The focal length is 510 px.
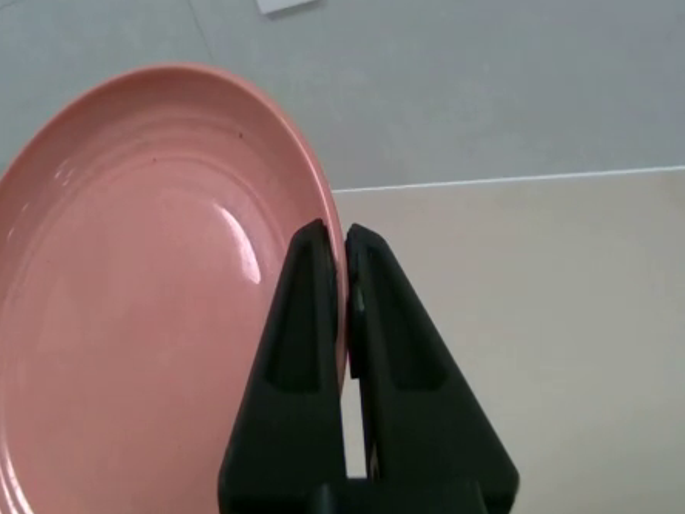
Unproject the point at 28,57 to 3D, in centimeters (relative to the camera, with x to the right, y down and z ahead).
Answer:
(-51.9, -32.9, 78.7)

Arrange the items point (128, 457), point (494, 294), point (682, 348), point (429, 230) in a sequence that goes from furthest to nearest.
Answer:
1. point (429, 230)
2. point (494, 294)
3. point (682, 348)
4. point (128, 457)

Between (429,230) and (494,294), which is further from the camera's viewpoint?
(429,230)

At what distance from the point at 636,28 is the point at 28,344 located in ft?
1.975

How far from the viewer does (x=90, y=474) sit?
0.486 feet

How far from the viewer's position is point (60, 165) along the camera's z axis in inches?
6.61

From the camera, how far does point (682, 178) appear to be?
56.5cm

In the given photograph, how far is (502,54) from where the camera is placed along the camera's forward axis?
58.1cm

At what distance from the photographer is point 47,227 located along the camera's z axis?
0.172 meters

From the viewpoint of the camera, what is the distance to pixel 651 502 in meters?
0.327

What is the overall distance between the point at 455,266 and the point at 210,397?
0.444 m

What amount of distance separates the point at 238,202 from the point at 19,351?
97mm

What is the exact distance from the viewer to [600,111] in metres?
0.592

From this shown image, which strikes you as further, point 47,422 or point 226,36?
point 226,36

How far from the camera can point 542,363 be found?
0.428m

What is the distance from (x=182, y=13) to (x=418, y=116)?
346 mm

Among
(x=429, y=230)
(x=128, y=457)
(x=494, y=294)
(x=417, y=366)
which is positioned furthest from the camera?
(x=429, y=230)

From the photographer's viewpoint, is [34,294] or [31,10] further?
[31,10]

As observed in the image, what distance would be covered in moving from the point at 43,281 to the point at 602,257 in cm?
48.8

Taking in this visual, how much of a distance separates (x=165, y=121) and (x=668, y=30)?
0.556 meters

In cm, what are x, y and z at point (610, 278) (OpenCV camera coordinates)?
(24.4, 2.0, 48.1)

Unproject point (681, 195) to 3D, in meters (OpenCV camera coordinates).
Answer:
(0.347, -0.064, 0.544)

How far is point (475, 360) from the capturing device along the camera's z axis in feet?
1.472
